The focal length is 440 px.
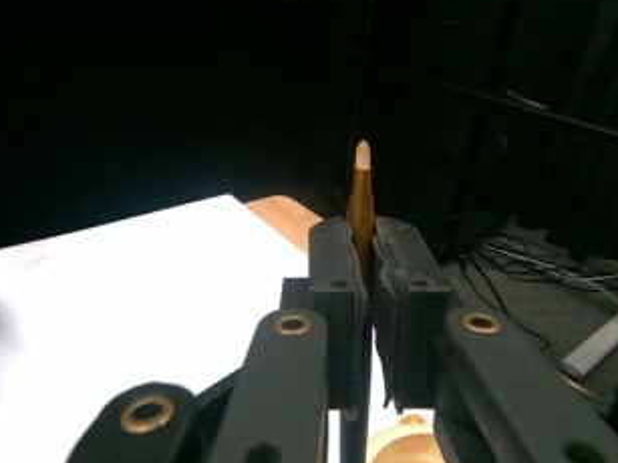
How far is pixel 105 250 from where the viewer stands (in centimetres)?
51.2

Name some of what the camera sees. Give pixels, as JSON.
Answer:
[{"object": "slim brown pen", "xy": [361, 202]}]

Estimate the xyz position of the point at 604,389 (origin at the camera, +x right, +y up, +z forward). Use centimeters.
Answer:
(88.5, -47.3, 127.8)

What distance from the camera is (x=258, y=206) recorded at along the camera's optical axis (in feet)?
2.218

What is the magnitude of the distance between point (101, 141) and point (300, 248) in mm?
707

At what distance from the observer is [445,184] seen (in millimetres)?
1491

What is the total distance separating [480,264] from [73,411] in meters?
1.705

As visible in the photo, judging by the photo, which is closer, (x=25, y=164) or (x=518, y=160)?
(x=25, y=164)

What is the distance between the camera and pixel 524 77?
1425 millimetres

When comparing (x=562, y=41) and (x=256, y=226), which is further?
(x=562, y=41)

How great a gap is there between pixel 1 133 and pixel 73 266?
59.9 cm

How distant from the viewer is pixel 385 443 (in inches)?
8.87

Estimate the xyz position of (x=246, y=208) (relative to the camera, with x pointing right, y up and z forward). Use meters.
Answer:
(-0.089, 0.033, 0.632)

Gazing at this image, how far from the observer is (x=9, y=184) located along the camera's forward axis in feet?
3.109

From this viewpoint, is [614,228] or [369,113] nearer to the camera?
[369,113]

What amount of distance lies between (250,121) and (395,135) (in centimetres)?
51.2

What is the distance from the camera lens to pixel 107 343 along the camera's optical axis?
15.55 inches

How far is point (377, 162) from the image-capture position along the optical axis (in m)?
1.559
